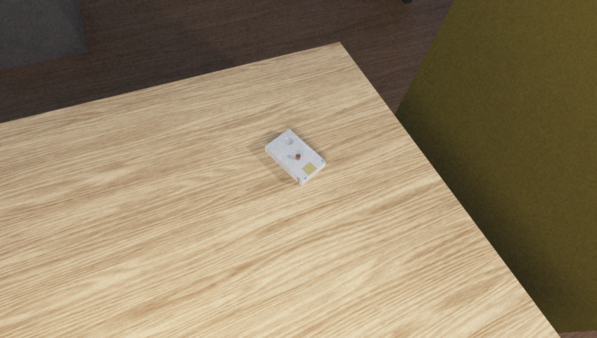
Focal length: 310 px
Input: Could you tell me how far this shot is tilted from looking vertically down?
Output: 31 deg
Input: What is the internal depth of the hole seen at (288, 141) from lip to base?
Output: 0.003 m
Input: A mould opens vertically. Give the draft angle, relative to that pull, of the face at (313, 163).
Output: 90 deg
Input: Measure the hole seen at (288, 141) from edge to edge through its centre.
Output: 0.015 m
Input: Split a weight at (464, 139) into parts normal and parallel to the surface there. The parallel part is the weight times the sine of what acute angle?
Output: 90 deg
